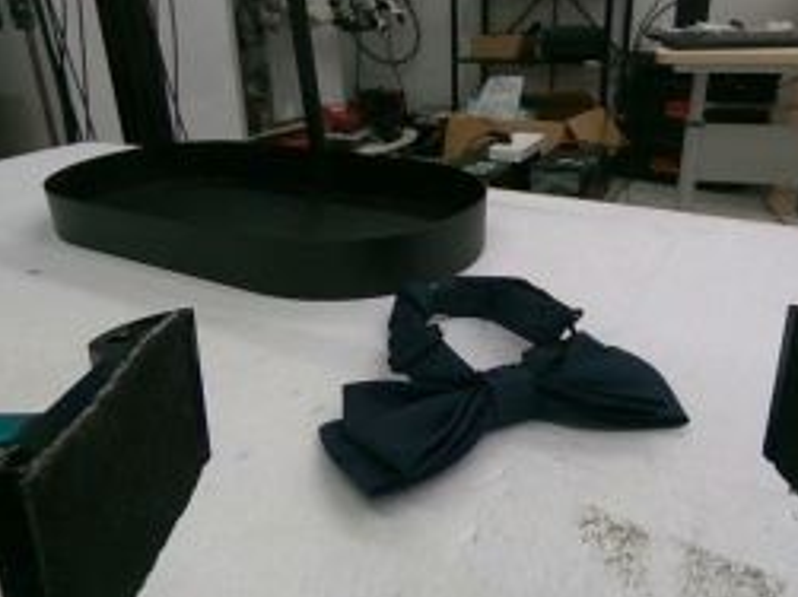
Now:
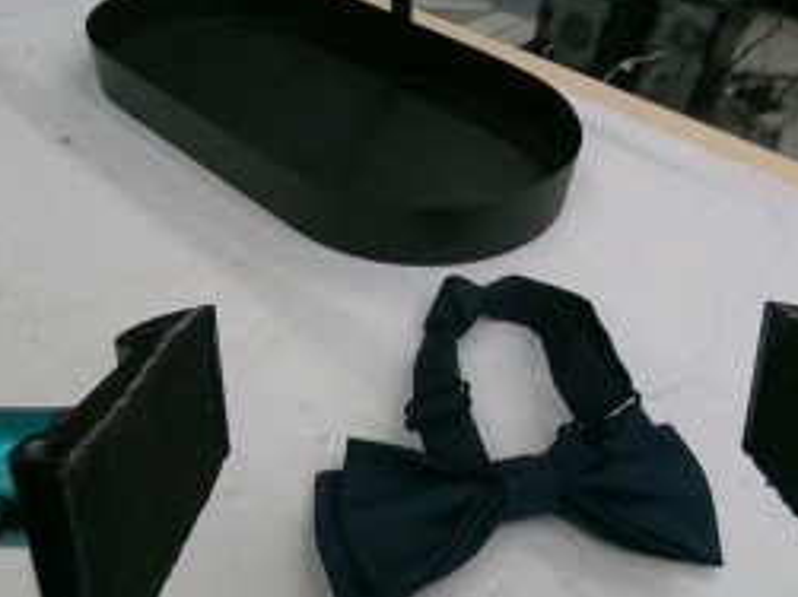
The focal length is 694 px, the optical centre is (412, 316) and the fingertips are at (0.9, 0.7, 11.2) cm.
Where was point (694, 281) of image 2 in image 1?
[607, 271]
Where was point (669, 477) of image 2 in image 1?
[624, 368]
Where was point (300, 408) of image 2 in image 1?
[292, 395]
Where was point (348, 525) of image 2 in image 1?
[360, 437]
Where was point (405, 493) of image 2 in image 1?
[405, 405]
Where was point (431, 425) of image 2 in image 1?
[412, 362]
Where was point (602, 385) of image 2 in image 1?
[548, 313]
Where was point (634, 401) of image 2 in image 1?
[577, 320]
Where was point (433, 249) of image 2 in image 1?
[383, 279]
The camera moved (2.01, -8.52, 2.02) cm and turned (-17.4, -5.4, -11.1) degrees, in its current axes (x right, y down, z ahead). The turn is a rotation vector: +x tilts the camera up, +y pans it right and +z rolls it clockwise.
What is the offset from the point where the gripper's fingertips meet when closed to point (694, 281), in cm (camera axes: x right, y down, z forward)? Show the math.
Same point in image 1: (607, 271)
Lens distortion: small
With the camera's turn undone = (607, 271) rotated by (17.4, 5.4, 11.1) degrees = (722, 95)
Disparity in y = 95 - 281 = -186 px
Pixels from centre = 95 - 316 = -221 px
Depth = (focal length * move down - pixels from centre * move ahead) / disparity = (694 * (-8.52) - (-221) * 2.02) / (-186) = (-5912.88 - (-446.42)) / (-186) = -5466.46 / (-186) = 29.4 cm
Right of the camera = (x - centre x) * depth / focal length = (694 - 412) * 29.4 / 694 = 11.9 cm
Down from the camera = (y - centre y) * depth / focal length = (281 - 316) * 29.4 / 694 = -1.5 cm
From the fingertips = (right, down, depth) - fingertips = (11.9, -1.5, 29.4) - (0.9, 0.7, 11.2) = (11.0, -2.2, 18.2) cm
Would closing now pinch that exact spot? no
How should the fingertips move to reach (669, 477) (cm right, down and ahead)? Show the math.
Same point in image 1: (624, 368)
Lens distortion: small
With the camera's turn undone = (624, 368) rotated by (17.4, 5.4, 11.1) degrees = (708, 203)
Disparity in y = 203 - 477 = -274 px
Pixels from centre = 203 - 316 = -113 px
Depth = (focal length * move down - pixels from centre * move ahead) / disparity = (694 * (-8.52) - (-113) * 2.02) / (-274) = (-5912.88 - (-228.26)) / (-274) = -5684.62 / (-274) = 20.7 cm
Right of the camera = (x - centre x) * depth / focal length = (669 - 412) * 20.7 / 694 = 7.7 cm
Down from the camera = (y - centre y) * depth / focal length = (477 - 316) * 20.7 / 694 = 4.8 cm
From the fingertips = (right, down, depth) - fingertips = (7.7, 4.8, 20.7) - (0.9, 0.7, 11.2) = (6.8, 4.1, 9.5) cm
Would closing now pinch that exact spot? no
